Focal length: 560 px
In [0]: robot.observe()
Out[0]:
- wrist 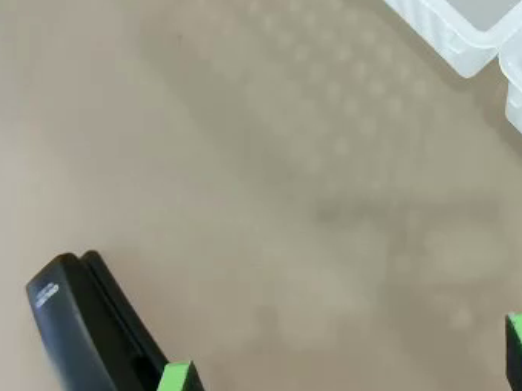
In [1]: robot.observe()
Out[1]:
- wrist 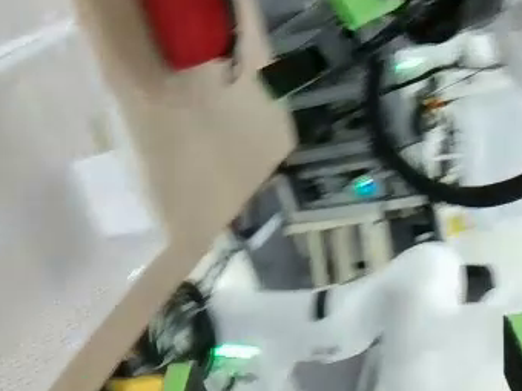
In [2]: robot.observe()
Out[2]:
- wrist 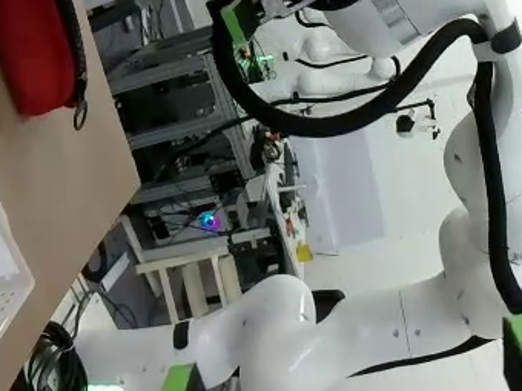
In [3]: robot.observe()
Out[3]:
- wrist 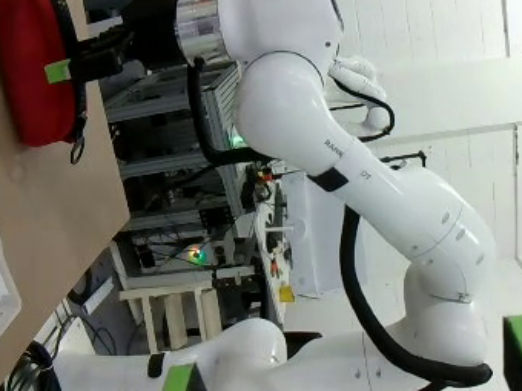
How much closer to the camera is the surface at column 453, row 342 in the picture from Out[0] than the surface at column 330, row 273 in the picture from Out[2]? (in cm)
391.4
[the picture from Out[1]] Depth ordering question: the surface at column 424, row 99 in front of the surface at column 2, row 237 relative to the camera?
No.
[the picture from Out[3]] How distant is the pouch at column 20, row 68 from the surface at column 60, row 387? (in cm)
50.7
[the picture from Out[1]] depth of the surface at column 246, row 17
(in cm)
85.6
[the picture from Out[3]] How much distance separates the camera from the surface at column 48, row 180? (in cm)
75.6
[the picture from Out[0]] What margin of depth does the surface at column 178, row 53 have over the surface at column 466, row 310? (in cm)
4.9
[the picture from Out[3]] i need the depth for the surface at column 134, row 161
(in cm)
263.4
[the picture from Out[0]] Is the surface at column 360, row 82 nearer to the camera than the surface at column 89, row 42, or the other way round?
surface at column 360, row 82
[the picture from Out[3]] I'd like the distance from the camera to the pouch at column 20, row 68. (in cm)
63.9
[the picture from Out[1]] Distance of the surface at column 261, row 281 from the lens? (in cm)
253.8
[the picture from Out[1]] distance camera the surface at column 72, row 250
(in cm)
50.1
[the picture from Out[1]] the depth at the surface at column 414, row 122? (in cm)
249.4
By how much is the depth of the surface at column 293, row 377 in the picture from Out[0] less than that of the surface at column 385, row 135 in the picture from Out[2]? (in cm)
372.6
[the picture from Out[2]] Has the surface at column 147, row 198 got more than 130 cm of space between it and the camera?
Yes.
